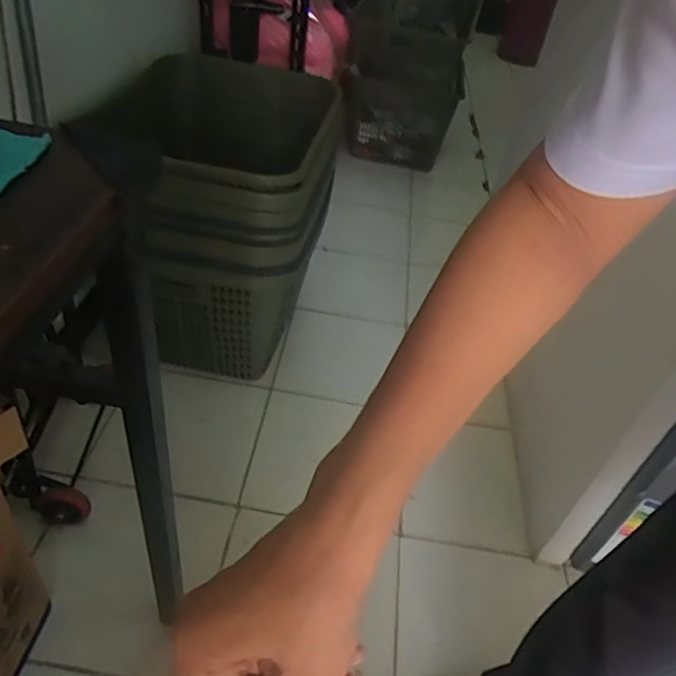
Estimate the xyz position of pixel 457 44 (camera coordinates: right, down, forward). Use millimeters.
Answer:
(459, -1125, 2157)

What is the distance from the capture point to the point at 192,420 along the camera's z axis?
124.5cm

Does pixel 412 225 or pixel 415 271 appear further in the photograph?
pixel 412 225

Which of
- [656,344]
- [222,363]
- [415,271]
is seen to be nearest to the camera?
[656,344]

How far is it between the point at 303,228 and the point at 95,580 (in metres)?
0.68

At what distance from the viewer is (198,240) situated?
0.94m

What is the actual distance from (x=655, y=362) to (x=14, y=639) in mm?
907

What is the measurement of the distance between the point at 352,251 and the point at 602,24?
1006mm

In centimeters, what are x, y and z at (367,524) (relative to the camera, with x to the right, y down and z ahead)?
(1.3, 8.0, 24.1)

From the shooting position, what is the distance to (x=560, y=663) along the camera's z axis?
0.64 m

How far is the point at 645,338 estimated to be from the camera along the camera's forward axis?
664 mm

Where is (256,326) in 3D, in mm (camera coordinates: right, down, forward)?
(-169, -25, 1166)

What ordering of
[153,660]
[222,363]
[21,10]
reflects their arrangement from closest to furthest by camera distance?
[21,10], [153,660], [222,363]

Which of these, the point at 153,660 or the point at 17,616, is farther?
the point at 153,660

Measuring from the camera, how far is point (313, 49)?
68.50 inches

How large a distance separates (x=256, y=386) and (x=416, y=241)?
105.8 centimetres

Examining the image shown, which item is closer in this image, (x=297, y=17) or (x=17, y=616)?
(x=17, y=616)

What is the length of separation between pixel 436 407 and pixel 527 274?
0.287 ft

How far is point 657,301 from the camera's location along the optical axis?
636 millimetres

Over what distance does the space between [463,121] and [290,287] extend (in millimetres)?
1933

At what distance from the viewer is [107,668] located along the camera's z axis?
0.82m

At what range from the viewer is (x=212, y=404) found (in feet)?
4.10

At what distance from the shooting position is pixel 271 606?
8.95 inches
